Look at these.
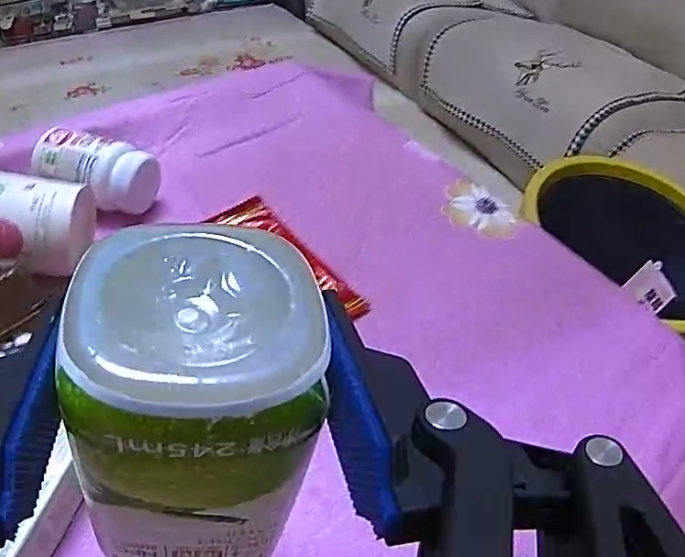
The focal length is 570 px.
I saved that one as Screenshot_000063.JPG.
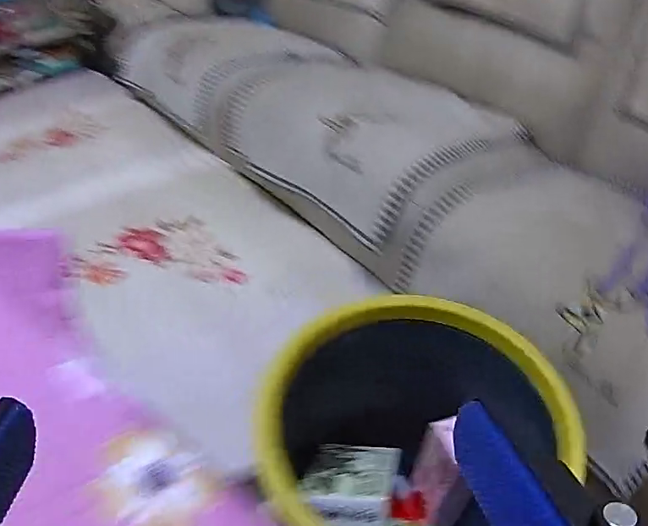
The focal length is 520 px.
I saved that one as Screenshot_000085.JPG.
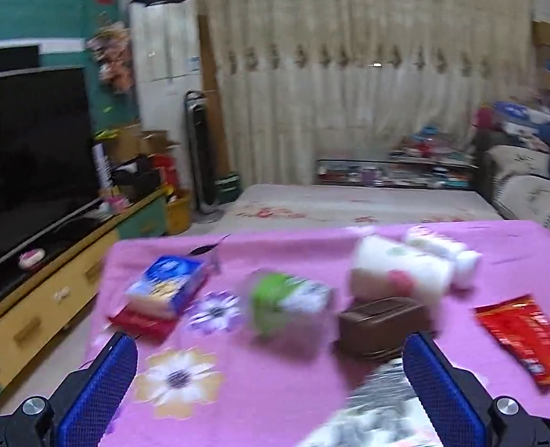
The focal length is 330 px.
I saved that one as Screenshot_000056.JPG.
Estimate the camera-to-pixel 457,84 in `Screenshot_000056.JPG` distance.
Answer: 2291 millimetres
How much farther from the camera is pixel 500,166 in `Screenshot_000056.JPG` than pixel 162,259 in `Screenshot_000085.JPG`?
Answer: 644 millimetres
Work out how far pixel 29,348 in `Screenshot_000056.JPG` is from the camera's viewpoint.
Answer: 989 millimetres
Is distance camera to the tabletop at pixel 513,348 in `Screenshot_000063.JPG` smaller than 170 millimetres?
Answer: no
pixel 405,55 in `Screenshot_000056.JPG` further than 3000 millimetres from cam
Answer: no
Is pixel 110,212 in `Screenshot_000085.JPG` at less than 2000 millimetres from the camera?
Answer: yes
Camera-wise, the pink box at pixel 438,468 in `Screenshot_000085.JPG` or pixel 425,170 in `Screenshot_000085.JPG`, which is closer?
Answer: the pink box at pixel 438,468 in `Screenshot_000085.JPG`
